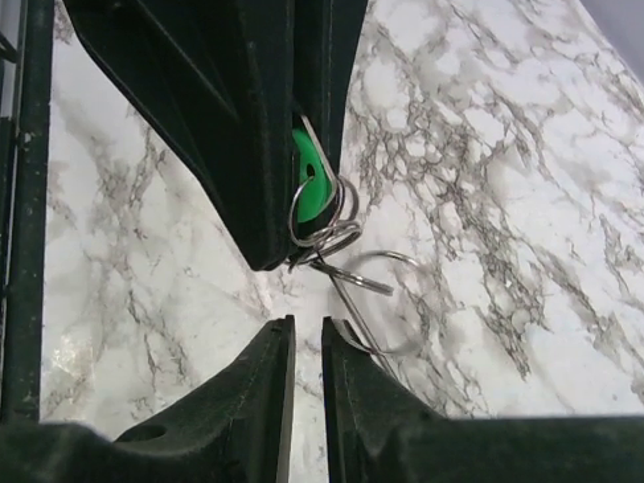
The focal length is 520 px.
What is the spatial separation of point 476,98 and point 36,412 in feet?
1.777

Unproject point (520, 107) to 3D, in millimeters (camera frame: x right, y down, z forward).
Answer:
(234, -157, 614)

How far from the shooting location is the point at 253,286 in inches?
17.34

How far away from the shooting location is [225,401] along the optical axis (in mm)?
86

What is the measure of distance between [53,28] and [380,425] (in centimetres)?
64.0

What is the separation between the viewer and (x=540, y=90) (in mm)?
638

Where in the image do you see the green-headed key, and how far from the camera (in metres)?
(308, 188), 0.121 metres

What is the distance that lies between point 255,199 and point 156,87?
0.129 ft

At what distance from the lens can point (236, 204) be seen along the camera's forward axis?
0.127m

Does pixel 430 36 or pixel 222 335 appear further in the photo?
pixel 430 36

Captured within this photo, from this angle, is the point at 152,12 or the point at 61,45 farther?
the point at 61,45

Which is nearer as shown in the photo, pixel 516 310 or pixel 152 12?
pixel 152 12

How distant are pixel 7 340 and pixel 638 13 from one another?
32.23 inches

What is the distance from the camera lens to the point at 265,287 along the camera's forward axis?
44.2 cm

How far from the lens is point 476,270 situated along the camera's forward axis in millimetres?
482

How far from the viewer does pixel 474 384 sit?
1.382 feet

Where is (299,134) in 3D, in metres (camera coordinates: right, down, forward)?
(-0.005, -0.024, 0.119)

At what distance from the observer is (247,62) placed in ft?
0.340
